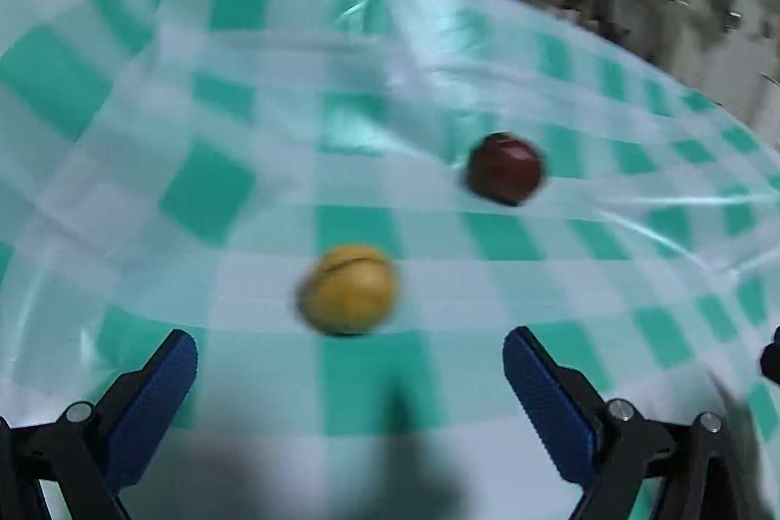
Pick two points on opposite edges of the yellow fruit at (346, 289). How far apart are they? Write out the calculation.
True size ≈ 4.4 cm
Edges: (315, 265), (387, 320)
Apparent size = √((387 - 315)² + (320 - 265)²) = 91 px
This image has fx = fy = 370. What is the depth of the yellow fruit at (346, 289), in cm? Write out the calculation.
Depth = focal length × true size / apparent size = 370 × 4.4 / 91 = 17.9 cm
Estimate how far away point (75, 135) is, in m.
0.130
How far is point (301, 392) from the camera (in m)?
0.160
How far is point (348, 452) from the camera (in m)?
0.140
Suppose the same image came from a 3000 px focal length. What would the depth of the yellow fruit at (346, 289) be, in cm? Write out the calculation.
Depth = focal length × true size / apparent size = 3000 × 4.4 / 91 = 145.1 cm
